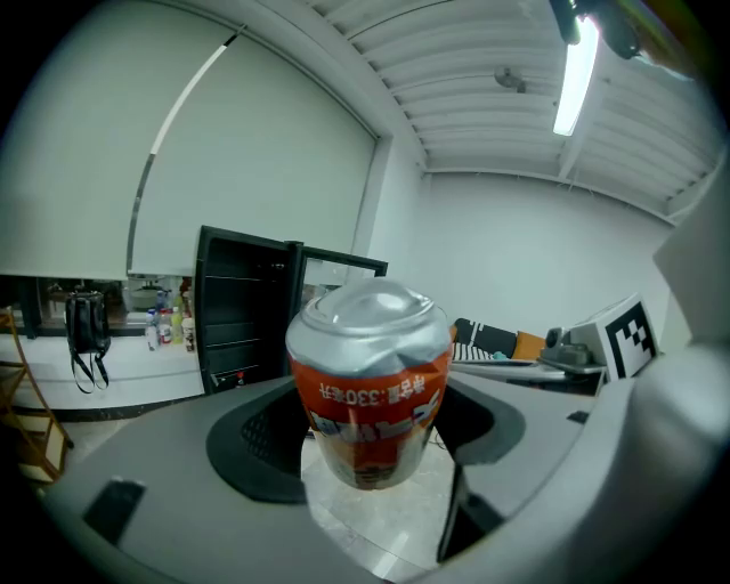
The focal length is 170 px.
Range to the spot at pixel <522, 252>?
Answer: 1.676 m
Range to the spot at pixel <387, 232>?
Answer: 1.840 m
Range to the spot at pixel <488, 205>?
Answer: 1.866 m
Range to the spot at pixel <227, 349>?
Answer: 0.754 m
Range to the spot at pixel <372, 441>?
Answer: 0.061 m
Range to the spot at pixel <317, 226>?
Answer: 1.376 m
